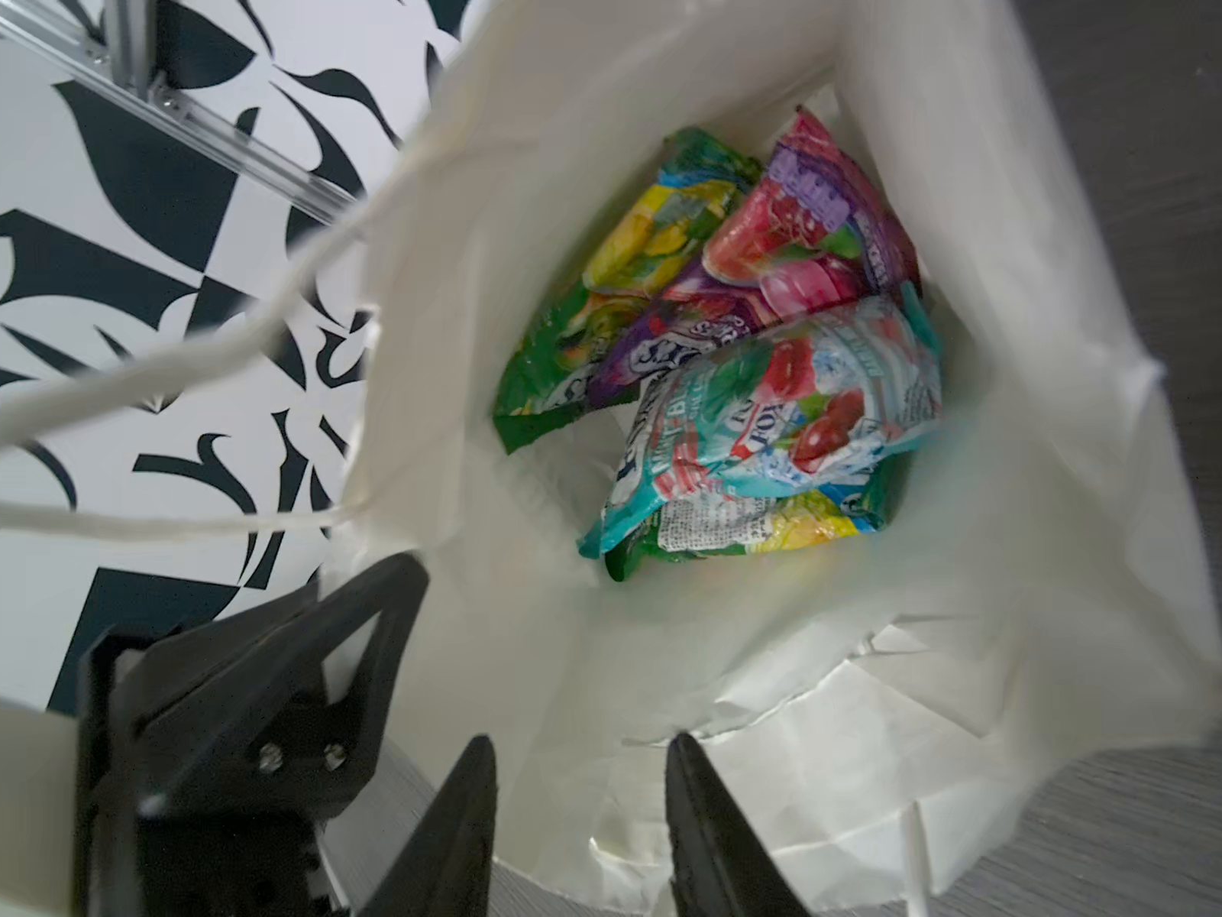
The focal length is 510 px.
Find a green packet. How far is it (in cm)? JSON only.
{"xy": [706, 176], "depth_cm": 20.2}
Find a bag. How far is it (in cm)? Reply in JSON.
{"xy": [890, 676], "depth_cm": 14.4}
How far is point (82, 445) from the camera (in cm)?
54.3
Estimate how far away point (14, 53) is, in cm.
51.2
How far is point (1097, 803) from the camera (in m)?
0.18
